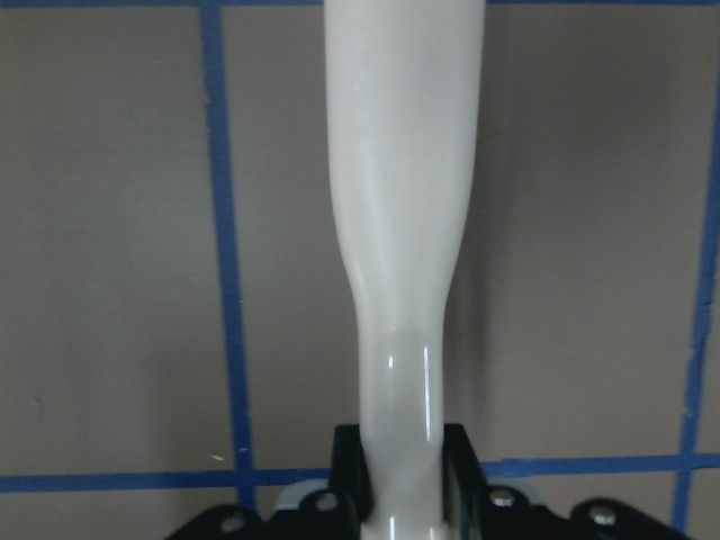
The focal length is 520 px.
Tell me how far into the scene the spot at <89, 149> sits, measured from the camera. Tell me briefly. Roughly 23.7 cm from the viewpoint.
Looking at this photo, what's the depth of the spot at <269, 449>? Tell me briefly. Estimated at 27.2 cm.
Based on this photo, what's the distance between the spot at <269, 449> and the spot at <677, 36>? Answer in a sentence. It's about 28.4 cm.
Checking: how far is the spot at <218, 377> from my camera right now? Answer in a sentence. The spot at <218, 377> sits about 26.3 cm away.
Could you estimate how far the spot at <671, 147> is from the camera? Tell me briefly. Depth: 24.9 cm.
